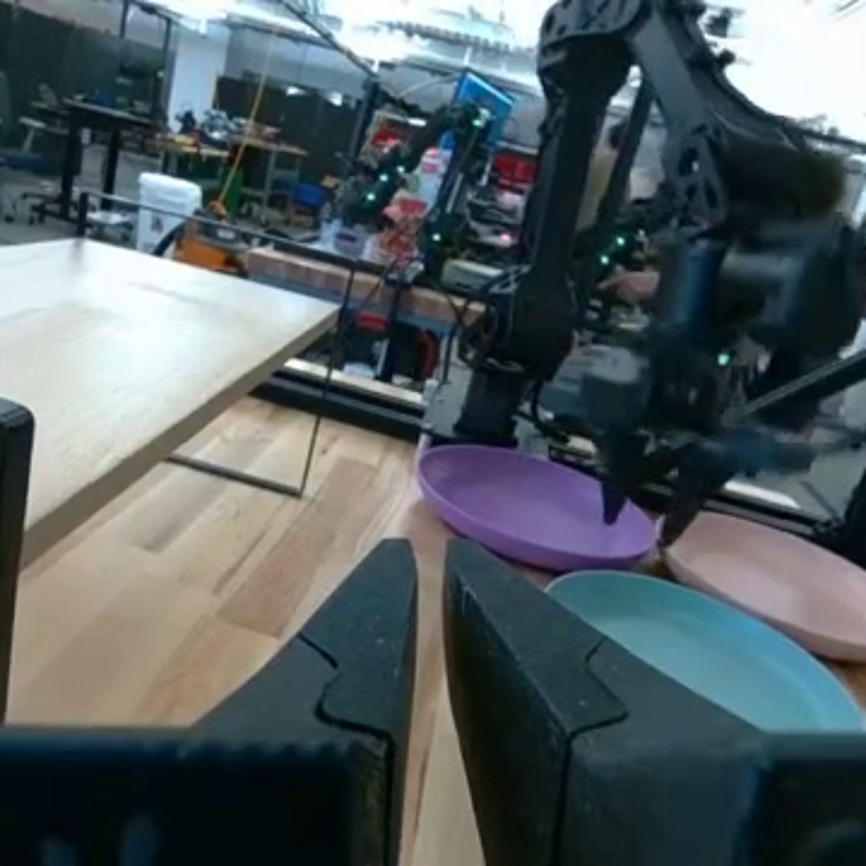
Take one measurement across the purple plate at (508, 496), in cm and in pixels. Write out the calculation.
Physical size ≈ 19.5 cm
Edges: (417, 472), (650, 549)
Apparent size = √((650 - 417)² + (549 - 472)²) = 245 px
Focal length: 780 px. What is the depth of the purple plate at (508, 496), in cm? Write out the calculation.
Depth = focal length × physical size / apparent size = 780 × 19.5 / 245 = 62.1 cm
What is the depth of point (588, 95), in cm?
67.2
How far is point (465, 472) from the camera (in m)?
0.690
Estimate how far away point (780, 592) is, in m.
0.648
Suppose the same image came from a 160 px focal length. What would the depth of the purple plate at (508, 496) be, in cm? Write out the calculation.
Depth = focal length × physical size / apparent size = 160 × 19.5 / 245 = 12.7 cm
